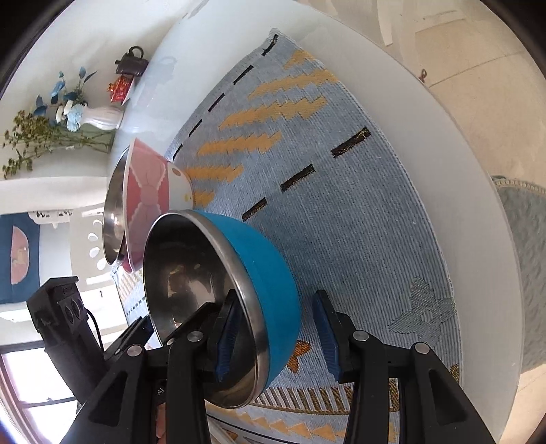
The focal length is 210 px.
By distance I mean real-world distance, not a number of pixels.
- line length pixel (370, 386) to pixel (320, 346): 7 cm
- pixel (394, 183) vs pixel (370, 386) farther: Pixel (394, 183)
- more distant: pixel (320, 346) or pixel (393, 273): Pixel (320, 346)
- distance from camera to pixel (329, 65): 10 cm
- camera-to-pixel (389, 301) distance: 9 cm
